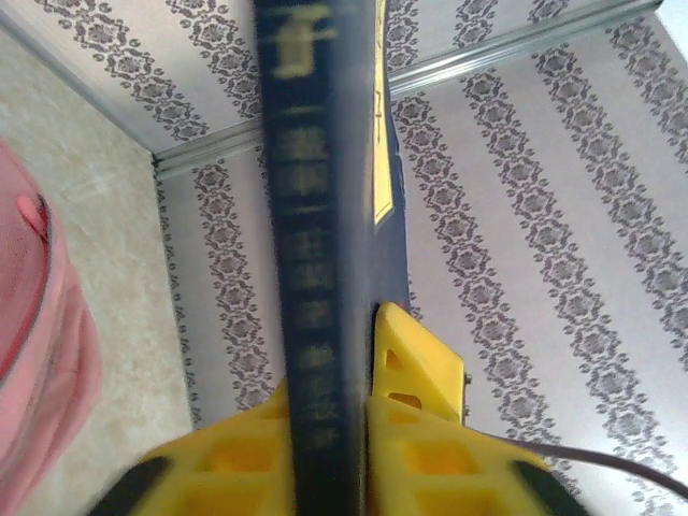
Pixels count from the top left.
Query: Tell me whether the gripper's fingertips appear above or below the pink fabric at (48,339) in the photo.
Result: below
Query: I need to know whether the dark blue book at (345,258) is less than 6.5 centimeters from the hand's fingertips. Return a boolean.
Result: true
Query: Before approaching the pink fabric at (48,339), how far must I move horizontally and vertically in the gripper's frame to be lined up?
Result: left by 21.0 centimeters; down by 11.0 centimeters
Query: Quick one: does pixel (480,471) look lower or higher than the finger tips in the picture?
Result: lower
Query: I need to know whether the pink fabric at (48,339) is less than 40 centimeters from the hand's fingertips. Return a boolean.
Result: true
